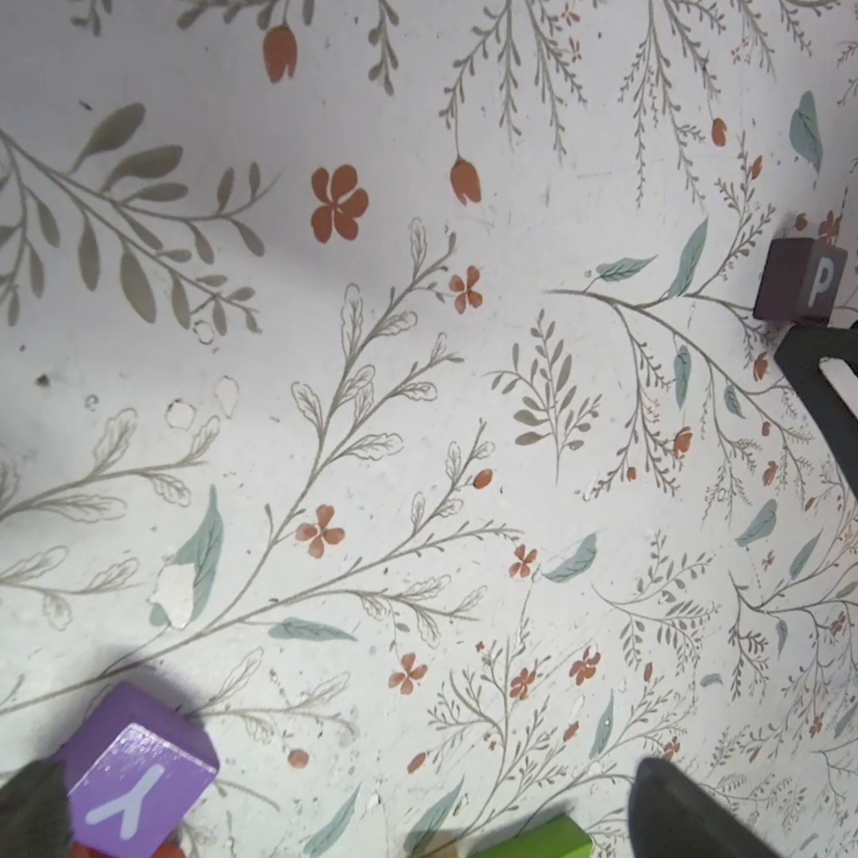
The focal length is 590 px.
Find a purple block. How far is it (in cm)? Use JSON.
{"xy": [137, 755], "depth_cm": 13.6}
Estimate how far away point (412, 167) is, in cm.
15.0
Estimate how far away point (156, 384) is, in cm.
13.3
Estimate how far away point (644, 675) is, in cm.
26.8
